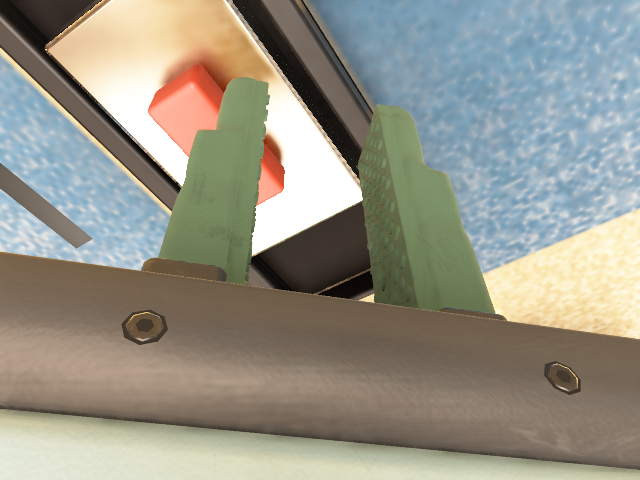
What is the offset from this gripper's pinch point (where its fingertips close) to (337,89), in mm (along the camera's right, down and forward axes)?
(7, -21, 40)

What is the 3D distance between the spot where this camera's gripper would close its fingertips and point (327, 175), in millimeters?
57

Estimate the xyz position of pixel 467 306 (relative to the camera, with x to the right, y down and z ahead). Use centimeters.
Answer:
(2.5, 1.1, 9.2)

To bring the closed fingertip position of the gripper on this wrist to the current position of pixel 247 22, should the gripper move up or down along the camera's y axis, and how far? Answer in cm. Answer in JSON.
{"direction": "up", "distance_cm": 3.6}

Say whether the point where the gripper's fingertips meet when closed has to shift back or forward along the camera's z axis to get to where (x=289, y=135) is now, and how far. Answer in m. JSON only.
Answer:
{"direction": "forward", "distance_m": 0.045}

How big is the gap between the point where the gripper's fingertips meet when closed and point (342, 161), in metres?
0.05

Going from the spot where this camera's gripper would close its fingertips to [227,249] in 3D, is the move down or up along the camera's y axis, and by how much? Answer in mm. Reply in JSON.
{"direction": "down", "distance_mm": 33}

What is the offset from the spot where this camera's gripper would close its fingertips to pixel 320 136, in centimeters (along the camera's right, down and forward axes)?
(0.1, -0.6, 4.6)

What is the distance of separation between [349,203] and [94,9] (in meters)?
0.11

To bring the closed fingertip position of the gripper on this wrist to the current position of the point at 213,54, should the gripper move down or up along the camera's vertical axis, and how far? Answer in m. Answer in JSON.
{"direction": "up", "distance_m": 0.028}

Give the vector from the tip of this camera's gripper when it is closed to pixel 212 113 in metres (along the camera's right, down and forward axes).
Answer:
(-0.033, -0.008, 0.022)

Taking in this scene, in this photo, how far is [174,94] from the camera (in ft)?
0.55

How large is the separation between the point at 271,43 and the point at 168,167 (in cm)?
5.9

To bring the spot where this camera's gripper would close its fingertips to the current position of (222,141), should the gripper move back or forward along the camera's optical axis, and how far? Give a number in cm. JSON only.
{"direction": "back", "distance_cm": 3.6}

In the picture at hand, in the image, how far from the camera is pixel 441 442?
2.23 inches

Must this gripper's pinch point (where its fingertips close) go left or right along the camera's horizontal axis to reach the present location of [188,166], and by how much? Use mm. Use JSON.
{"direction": "left", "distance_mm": 24}

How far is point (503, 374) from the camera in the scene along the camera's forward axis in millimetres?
66

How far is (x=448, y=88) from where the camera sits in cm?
20.6

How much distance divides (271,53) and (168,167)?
0.06m

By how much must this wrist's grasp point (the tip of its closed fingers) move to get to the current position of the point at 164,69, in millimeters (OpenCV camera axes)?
(-50, -24, 28)
